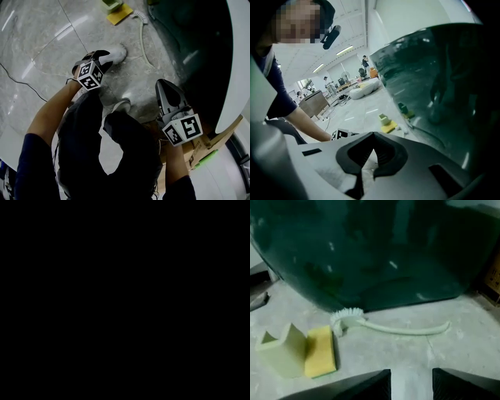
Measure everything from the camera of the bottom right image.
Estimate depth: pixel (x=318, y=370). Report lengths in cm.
It's 24.1 centimetres away.

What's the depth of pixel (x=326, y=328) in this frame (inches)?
It's roughly 13.8 inches from the lens.

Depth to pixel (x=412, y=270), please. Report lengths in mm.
That's 337 millimetres.

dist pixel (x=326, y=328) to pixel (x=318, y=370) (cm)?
roughly 13.2 centimetres

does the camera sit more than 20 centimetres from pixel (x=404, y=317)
Yes.

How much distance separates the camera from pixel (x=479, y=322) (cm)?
It's roughly 31.4 centimetres from the lens.

